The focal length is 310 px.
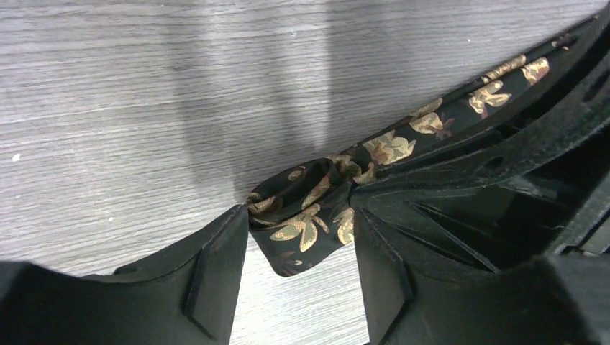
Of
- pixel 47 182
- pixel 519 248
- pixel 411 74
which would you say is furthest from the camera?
pixel 411 74

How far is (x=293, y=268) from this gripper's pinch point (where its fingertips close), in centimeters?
3.7

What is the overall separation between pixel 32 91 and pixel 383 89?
0.165 metres

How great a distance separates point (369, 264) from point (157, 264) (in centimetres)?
7.0

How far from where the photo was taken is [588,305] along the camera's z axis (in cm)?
3.1

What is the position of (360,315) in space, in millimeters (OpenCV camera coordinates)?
(47, 118, 260)

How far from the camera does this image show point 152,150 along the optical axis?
14.8 cm

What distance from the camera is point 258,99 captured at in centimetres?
15.6

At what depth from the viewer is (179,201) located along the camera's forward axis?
0.163 meters

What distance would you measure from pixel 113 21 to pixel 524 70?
233 millimetres

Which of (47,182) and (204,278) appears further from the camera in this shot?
(47,182)

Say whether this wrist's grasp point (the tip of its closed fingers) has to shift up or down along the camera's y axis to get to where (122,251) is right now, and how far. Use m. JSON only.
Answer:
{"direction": "down", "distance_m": 0.023}

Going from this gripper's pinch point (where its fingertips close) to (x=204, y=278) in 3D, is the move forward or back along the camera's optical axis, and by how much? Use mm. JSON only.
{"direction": "back", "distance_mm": 66}

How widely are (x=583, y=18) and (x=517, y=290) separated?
10.48 inches

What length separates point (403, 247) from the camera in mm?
91

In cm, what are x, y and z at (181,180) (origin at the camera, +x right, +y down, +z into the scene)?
(-6.3, 0.3, 15.9)

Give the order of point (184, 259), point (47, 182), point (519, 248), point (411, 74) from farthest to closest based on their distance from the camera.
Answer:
point (411, 74)
point (47, 182)
point (519, 248)
point (184, 259)

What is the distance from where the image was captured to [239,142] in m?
0.162

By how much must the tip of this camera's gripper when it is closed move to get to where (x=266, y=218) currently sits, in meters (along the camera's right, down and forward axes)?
(-0.016, 0.004, 0.003)

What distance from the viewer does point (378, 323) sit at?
0.328 feet

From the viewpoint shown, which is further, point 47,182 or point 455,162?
point 47,182

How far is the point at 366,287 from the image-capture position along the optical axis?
0.116 meters

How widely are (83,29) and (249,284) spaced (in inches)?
6.33

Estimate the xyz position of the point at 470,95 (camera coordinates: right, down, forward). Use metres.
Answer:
(0.103, -0.049, 0.192)

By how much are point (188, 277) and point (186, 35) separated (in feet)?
0.351

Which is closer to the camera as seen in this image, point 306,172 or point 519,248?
point 519,248

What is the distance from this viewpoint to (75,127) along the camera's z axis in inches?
5.22
